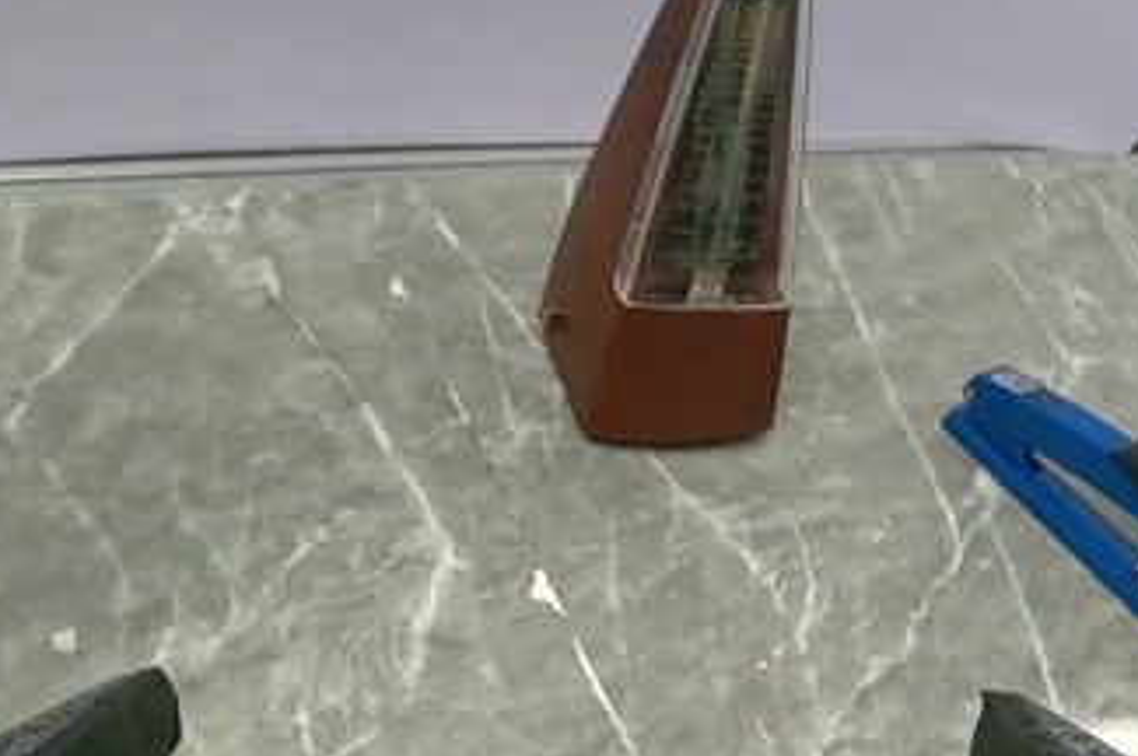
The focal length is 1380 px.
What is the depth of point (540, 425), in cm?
61.0
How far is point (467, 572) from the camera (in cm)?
54.0
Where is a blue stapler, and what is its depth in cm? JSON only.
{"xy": [1020, 428], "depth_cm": 63.7}
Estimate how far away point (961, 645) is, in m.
0.571
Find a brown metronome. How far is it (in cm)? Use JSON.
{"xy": [670, 271], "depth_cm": 57.4}
